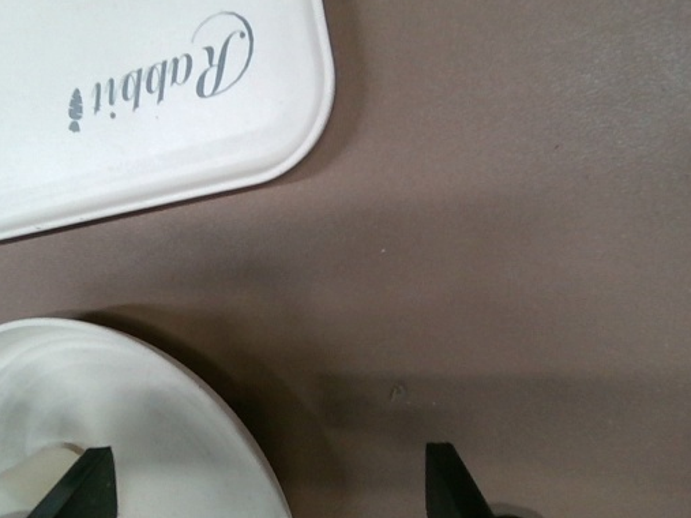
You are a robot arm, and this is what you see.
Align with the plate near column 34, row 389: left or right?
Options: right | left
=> left
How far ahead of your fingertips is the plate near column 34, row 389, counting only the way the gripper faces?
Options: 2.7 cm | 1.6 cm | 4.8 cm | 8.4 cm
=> 8.4 cm
